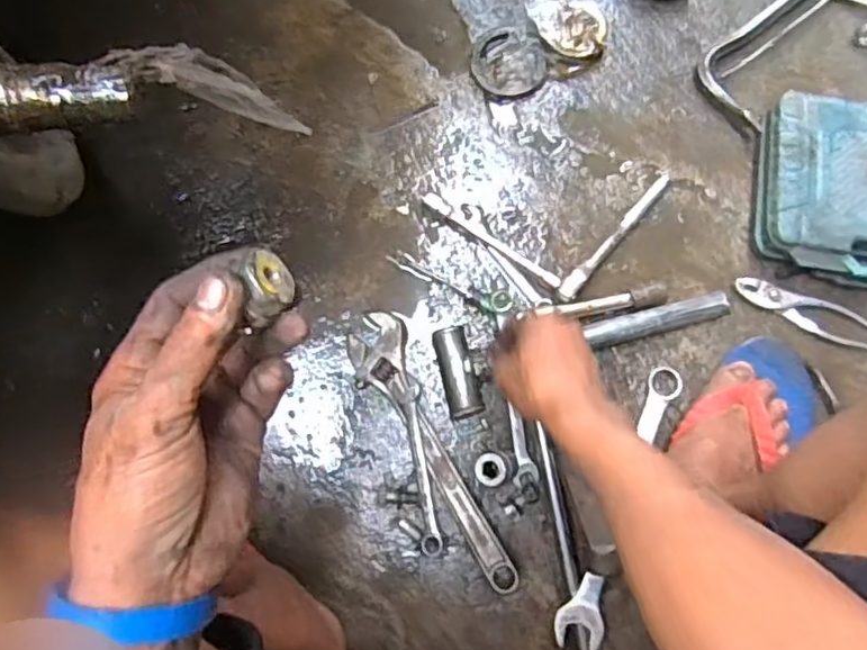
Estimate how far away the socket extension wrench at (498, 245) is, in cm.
77.1
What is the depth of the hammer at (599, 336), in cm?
73.9
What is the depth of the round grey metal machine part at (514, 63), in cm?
82.0
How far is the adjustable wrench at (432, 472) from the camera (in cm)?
71.8
